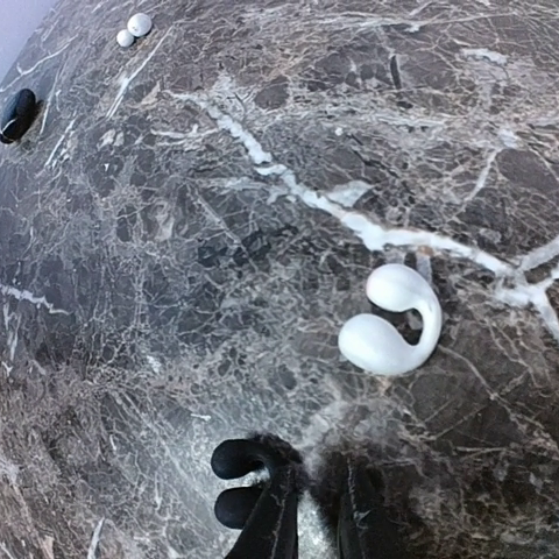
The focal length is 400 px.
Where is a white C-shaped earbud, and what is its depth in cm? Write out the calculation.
Position in the image: (369, 342)
Endpoints: (370, 371), (421, 276)
Apparent size = sqrt((421 - 370)^2 + (371 - 276)^2) = 108 px
Actual size ≈ 2.6 cm
Depth = focal length * actual size / apparent size = 400 * 2.6 / 108 = 9.6 cm
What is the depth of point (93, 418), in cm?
14.4
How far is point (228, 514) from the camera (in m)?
0.099
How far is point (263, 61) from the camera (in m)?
0.153
